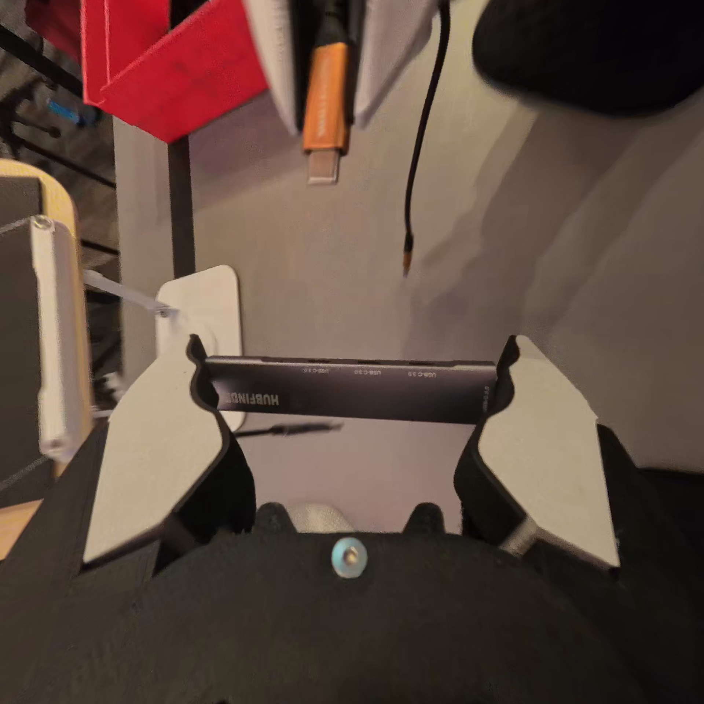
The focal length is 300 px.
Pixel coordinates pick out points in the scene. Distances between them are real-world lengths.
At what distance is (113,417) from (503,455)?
0.101 m

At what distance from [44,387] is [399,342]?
30.4 centimetres

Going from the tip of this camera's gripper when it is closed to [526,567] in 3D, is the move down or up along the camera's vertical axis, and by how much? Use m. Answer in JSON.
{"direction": "down", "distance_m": 0.046}

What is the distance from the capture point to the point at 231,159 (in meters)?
0.408

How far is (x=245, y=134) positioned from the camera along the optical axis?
39.8cm

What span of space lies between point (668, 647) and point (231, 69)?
52.1 cm

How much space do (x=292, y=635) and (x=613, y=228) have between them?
32.2 centimetres

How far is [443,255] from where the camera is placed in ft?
0.948

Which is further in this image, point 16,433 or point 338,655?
point 16,433

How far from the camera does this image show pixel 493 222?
0.271 meters

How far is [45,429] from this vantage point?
23.0 centimetres

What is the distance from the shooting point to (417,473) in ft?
0.962

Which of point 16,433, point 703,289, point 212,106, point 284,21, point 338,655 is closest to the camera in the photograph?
point 338,655

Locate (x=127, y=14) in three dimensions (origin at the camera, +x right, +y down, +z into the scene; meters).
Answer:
(-0.321, -0.482, 0.422)

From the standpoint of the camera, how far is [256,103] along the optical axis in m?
0.391

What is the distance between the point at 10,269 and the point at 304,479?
336 mm

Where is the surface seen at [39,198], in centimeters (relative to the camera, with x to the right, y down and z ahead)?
(-28.8, -14.1, 27.2)

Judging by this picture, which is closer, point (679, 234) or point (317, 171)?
point (317, 171)

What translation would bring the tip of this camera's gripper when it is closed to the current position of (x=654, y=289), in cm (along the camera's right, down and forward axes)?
(22.9, -3.7, 8.2)

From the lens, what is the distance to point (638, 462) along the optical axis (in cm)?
22.5

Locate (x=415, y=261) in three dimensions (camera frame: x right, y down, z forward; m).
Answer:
(0.064, -0.092, 0.300)

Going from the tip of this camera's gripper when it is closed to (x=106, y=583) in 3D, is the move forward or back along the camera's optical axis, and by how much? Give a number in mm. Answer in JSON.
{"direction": "back", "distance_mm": 93}

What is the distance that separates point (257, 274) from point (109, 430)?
337 millimetres

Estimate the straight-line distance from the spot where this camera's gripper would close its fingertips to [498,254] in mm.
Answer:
199

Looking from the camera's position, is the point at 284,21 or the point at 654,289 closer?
the point at 284,21

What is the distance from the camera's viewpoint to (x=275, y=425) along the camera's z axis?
366 millimetres

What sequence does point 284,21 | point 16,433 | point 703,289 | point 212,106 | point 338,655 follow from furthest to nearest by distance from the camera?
point 212,106 → point 16,433 → point 703,289 → point 284,21 → point 338,655
